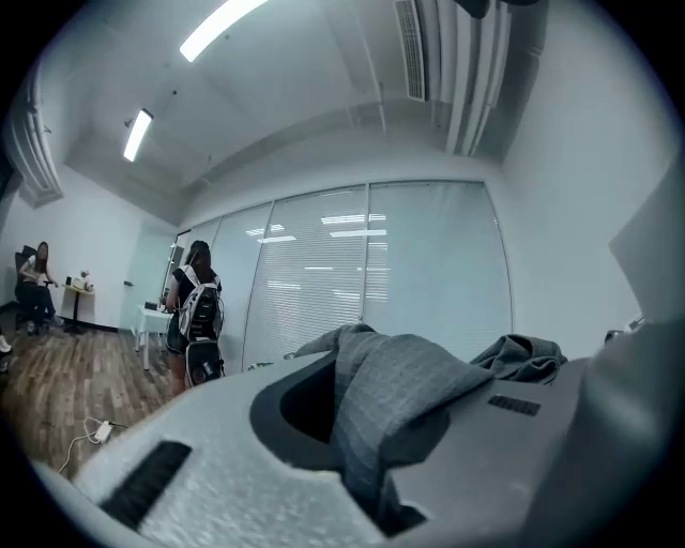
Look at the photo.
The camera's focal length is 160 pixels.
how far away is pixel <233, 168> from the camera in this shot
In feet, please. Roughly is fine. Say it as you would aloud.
Eight feet
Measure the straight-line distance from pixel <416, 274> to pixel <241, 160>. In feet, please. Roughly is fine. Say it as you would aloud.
Eleven feet
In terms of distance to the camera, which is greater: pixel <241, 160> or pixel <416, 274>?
Pixel <241, 160>
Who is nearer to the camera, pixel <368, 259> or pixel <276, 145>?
Pixel <368, 259>
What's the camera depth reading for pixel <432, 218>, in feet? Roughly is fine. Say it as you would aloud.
Four feet
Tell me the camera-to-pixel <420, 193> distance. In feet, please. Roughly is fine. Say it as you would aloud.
Four feet
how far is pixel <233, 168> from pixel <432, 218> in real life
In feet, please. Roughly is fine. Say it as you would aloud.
Eleven feet
